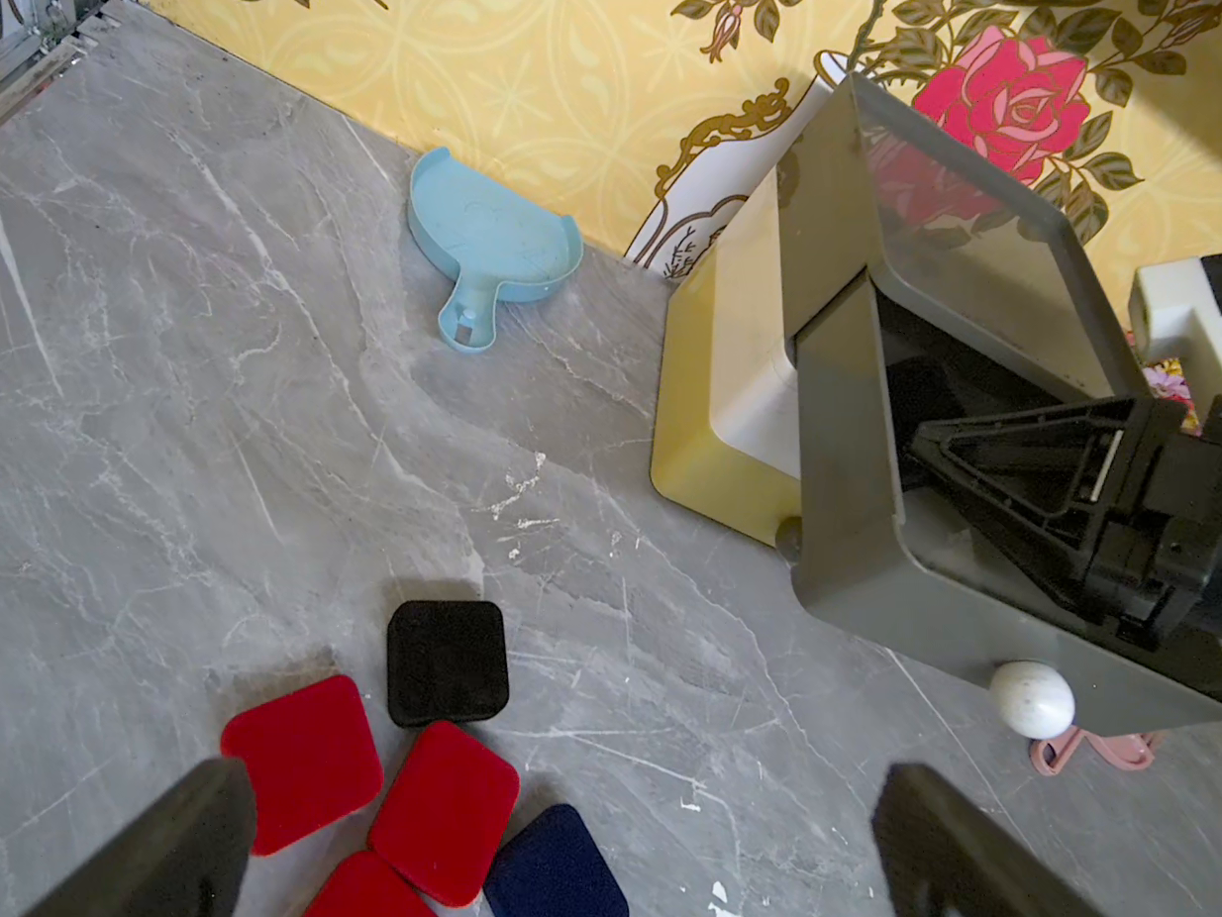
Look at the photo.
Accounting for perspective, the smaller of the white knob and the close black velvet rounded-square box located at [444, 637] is the white knob.
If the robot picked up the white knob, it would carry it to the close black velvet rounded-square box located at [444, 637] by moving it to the left in the frame.
